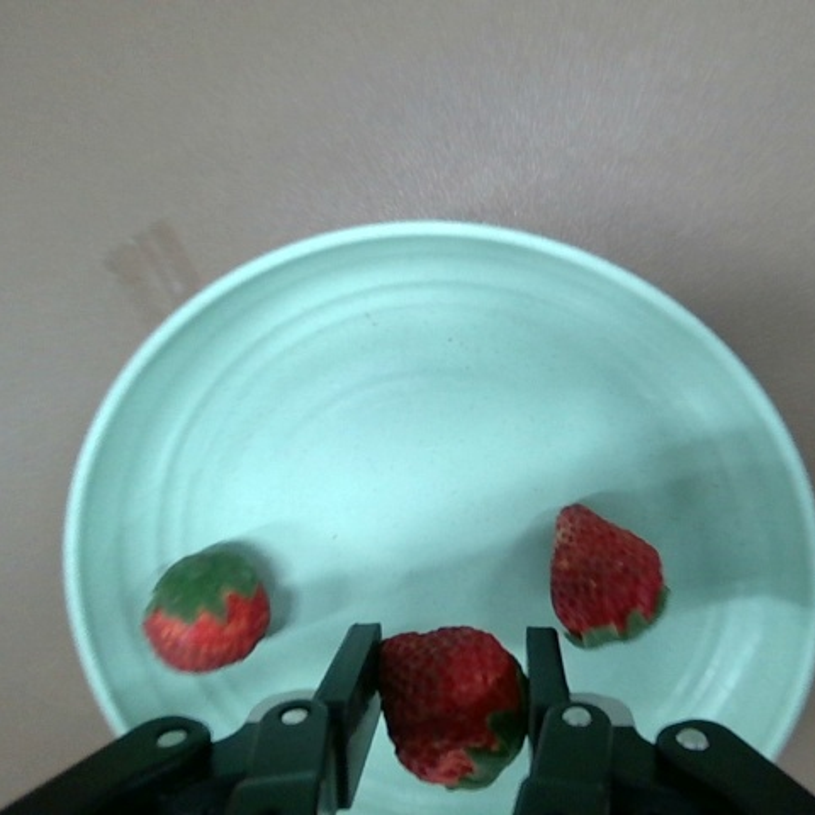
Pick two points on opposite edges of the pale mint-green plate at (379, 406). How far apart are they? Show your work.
Real span: about 18.2 cm
Edge pixels: (77, 470), (812, 495)
Apparent span = sqrt((812 - 77)^2 + (495 - 470)^2) = 735 px
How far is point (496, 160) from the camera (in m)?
0.172
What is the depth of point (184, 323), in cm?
15.8
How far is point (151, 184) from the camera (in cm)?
17.7
